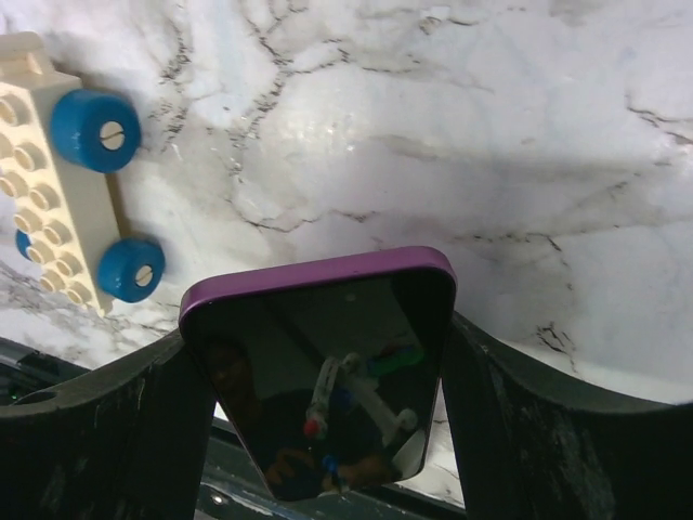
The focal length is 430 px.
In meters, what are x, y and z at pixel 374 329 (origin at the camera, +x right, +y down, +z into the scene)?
(0.007, 0.019, 0.118)

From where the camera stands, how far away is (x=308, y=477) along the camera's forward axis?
0.167 metres

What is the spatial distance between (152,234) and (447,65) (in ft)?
0.477

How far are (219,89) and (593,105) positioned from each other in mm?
108

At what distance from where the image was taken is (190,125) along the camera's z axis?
14.9cm

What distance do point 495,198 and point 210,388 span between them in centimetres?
10.0

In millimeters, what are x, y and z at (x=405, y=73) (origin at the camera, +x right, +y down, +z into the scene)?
(15, -50, 112)

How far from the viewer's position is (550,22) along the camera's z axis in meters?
0.094

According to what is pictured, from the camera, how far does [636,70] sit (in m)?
0.093

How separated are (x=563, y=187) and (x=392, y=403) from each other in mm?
85

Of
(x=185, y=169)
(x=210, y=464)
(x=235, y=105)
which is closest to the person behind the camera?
(x=235, y=105)

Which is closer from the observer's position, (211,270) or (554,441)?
(554,441)

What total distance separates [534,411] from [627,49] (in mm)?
80

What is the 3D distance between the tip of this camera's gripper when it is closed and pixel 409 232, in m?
0.040

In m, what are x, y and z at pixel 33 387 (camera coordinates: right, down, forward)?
(-0.263, 0.104, 0.350)

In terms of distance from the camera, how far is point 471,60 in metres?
0.105

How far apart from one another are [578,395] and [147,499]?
0.089 m

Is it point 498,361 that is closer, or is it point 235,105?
point 498,361

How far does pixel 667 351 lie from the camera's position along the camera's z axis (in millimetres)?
126

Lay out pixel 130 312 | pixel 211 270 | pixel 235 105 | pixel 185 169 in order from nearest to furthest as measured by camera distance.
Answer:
pixel 235 105 < pixel 185 169 < pixel 211 270 < pixel 130 312

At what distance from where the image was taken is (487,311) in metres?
0.143

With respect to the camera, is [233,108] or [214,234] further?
[214,234]

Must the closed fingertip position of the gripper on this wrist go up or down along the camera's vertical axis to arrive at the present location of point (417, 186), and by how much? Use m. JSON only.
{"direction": "up", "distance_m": 0.042}

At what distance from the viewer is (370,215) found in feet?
0.460

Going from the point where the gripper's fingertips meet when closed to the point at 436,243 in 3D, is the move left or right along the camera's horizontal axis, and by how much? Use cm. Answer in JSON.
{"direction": "right", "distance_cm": 3.4}

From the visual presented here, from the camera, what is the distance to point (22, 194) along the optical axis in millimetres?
160

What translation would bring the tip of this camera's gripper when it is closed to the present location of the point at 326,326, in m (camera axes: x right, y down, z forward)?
(0.000, -0.002, -0.035)
